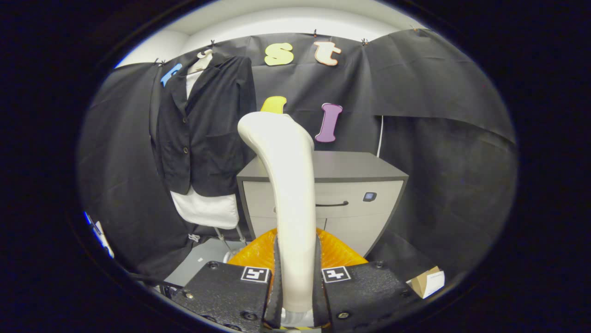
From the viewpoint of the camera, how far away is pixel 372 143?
103.1 centimetres

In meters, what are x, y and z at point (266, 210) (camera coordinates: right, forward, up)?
(-0.104, 0.446, -0.152)

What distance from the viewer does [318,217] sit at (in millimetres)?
465

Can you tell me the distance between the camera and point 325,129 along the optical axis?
1000mm

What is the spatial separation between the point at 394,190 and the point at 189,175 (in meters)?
0.741

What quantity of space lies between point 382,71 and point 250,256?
1.192m

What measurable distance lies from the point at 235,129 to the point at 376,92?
1.003 metres

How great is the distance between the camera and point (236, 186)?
0.500 metres

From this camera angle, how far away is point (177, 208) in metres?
0.491

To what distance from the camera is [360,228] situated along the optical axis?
1.643ft

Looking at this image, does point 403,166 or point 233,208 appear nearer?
point 233,208

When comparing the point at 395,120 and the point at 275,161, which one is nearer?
the point at 275,161

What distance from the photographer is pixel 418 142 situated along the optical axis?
0.628m

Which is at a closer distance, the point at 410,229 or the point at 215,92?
the point at 215,92

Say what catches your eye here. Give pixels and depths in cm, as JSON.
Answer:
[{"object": "curved cream plastic garment steamer", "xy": [288, 185], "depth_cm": 11.2}, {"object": "grey drawer cabinet", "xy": [355, 185], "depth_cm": 42.7}]

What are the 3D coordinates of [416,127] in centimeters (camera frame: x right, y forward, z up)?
(67.1, 61.9, 26.4)

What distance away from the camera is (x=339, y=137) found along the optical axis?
3.368 ft

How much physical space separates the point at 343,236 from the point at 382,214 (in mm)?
184
